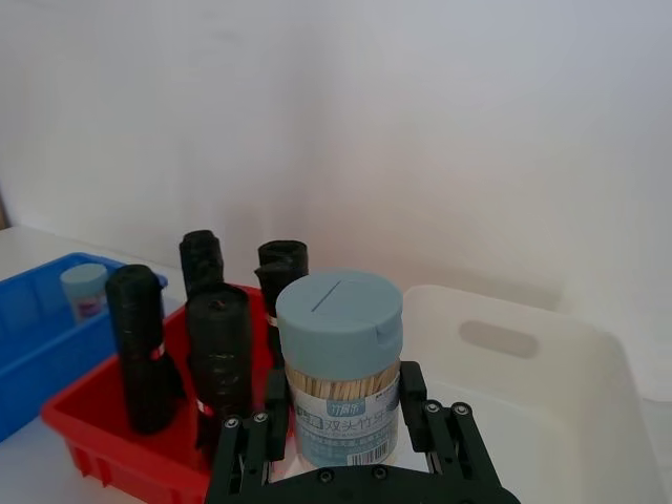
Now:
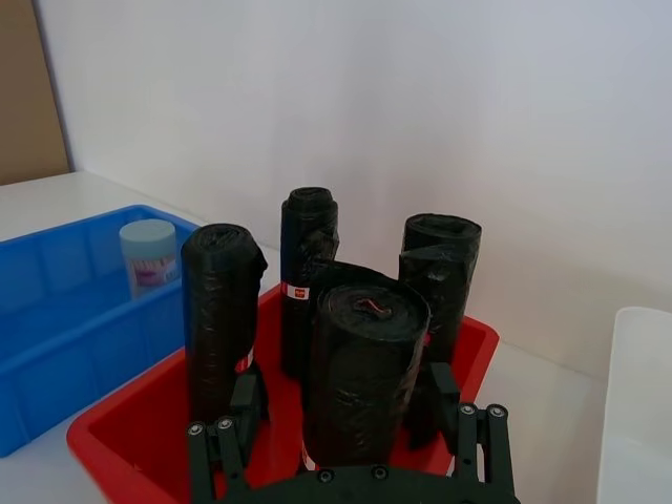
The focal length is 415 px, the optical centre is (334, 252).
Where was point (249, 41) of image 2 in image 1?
[152, 115]
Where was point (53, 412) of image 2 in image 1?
[23, 414]
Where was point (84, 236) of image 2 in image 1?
[30, 284]
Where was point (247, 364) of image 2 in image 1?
[159, 354]
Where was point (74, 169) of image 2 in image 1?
[10, 225]
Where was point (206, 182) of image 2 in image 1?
[132, 226]
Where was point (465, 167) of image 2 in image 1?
[321, 199]
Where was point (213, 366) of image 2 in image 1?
[136, 357]
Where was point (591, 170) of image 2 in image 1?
[397, 196]
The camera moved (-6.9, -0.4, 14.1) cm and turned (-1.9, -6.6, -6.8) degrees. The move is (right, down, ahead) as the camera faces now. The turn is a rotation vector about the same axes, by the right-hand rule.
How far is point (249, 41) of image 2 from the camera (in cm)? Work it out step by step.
In image 1: (152, 115)
Lens distortion: small
With the camera's turn undone = (152, 115) rotated by (1.9, 6.6, 6.8) degrees = (222, 88)
Shift in y = 88 − 41 = 47 px
Pixels from centre = 88 − 252 = -164 px
Depth = (focal length × move down − pixels from centre × move ahead) ÷ shift = (415 × (-0.4) − (-164) × 14.1) ÷ 47 = (-166 − (-2312.4)) ÷ 47 = 2146.4 ÷ 47 = 45.7 cm
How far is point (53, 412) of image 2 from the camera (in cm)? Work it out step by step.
In image 1: (23, 414)
Lens distortion: small
With the camera's turn undone = (23, 414) rotated by (1.9, 6.6, 6.8) degrees = (80, 355)
Shift in y = 355 − 412 = -57 px
Pixels from centre = 355 − 252 = 103 px
Depth = (focal length × move down − pixels from centre × move ahead) ÷ shift = (415 × (-0.4) − 103 × 14.1) ÷ (-57) = (-166 − 1452.3) ÷ (-57) = -1618.3 ÷ (-57) = 28.4 cm
